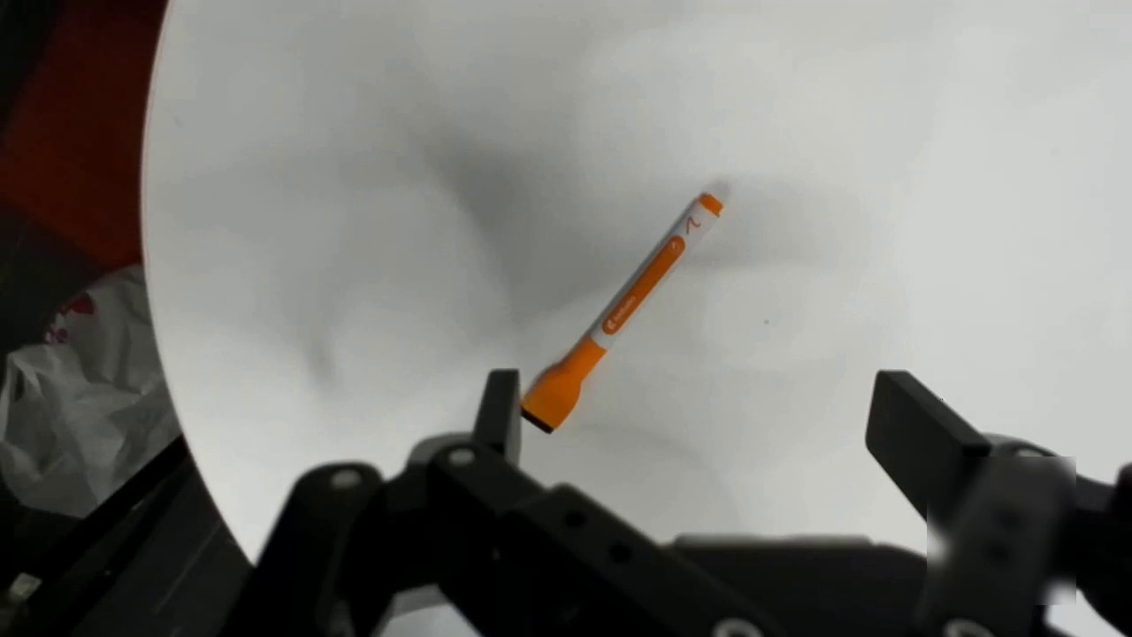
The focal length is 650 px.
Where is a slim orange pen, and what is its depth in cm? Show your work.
Location: (552, 395)
Opposite edges: (532, 423), (708, 193)
Size in the image = sqrt((708 - 532)^2 + (423 - 193)^2) = 290 px
Physical size ≈ 11.6 cm
Distance = focal length * physical size / size in the image = 650 * 11.6 / 290 = 26.0 cm
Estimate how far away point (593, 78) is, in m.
0.238
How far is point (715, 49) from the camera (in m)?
0.234
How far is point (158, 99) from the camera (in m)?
0.243
